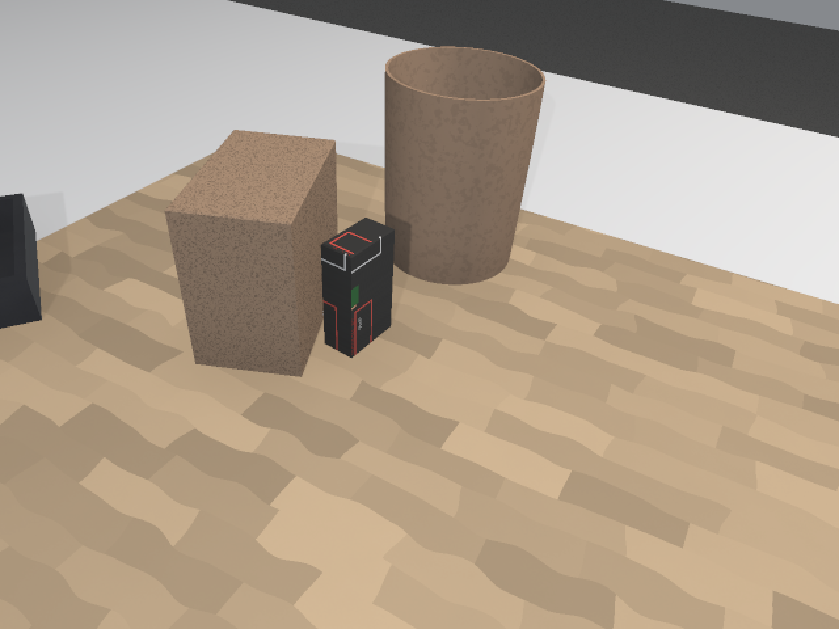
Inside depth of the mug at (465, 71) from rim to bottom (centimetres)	11.2cm
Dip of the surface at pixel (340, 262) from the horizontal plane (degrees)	90 degrees
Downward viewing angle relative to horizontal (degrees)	38 degrees
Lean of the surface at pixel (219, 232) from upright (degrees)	0 degrees
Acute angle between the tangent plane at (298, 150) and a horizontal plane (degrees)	0 degrees
